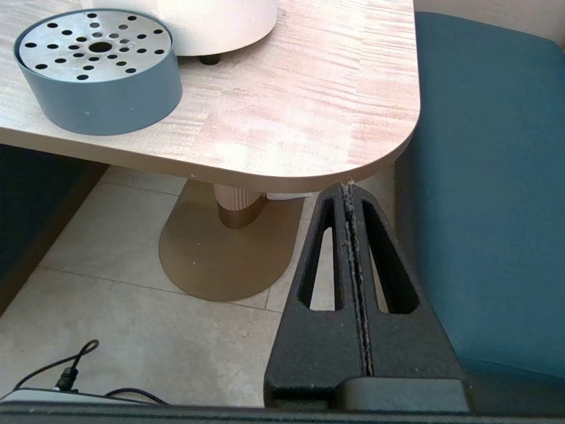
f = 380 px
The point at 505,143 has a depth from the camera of 0.80 m.
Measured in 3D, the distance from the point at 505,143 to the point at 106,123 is 0.80 m.
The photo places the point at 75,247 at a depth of 1.12 m.
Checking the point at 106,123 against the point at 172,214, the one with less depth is the point at 106,123.
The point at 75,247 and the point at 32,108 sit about 0.88 m from each other.
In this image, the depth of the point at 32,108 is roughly 0.35 m.
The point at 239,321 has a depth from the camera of 0.99 m.
